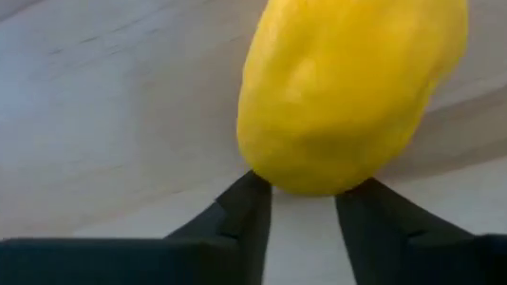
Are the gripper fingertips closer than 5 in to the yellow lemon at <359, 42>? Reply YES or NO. YES.
